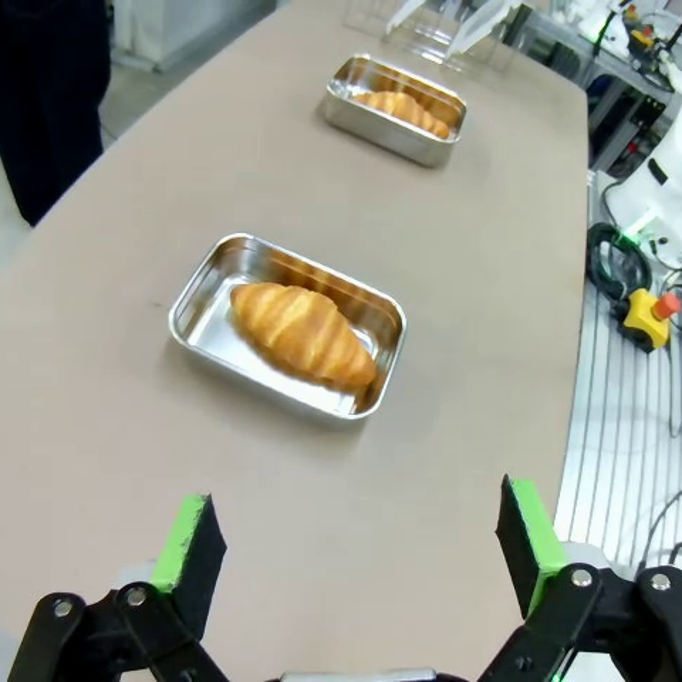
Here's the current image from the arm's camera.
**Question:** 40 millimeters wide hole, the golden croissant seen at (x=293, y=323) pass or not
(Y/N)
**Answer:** N

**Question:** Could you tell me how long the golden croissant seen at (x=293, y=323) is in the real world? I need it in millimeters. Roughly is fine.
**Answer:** about 130 millimeters

